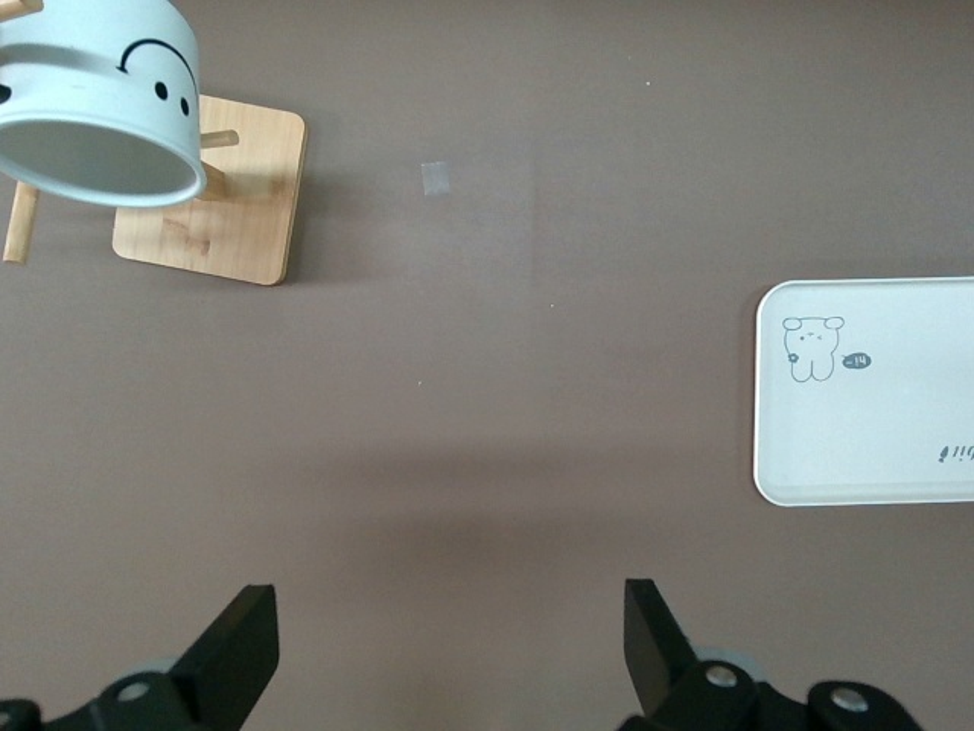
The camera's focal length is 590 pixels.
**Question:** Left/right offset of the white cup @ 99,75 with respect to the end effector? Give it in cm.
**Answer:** left 17.0 centimeters

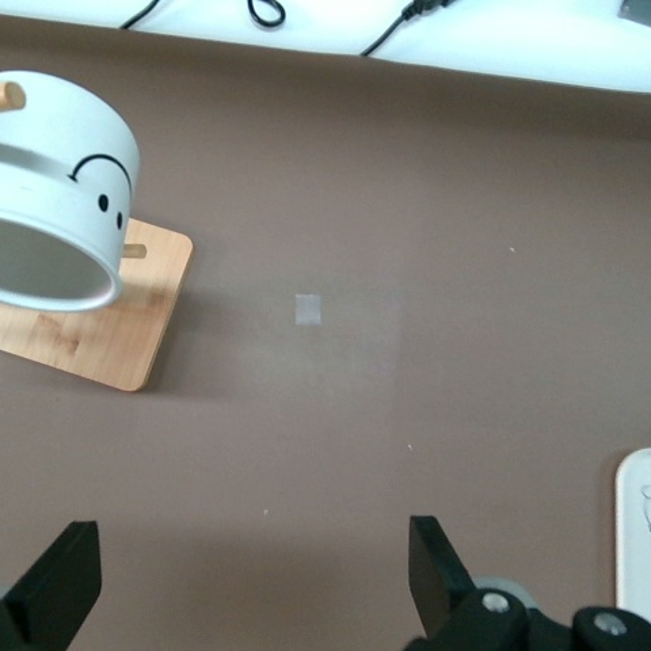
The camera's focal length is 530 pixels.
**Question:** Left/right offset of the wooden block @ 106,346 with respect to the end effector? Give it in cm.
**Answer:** left 16.3 centimeters

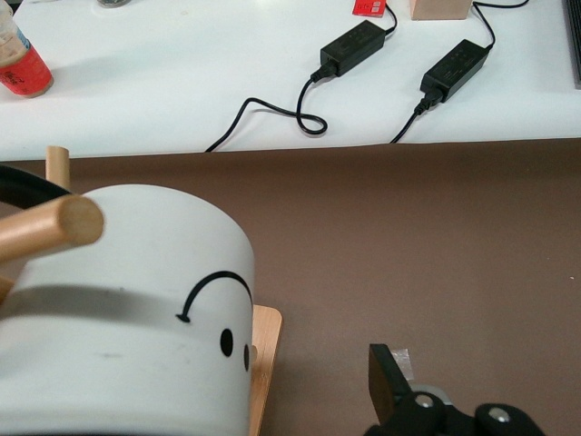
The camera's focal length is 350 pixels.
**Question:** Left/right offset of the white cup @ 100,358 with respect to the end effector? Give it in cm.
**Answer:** left 3.9 centimeters

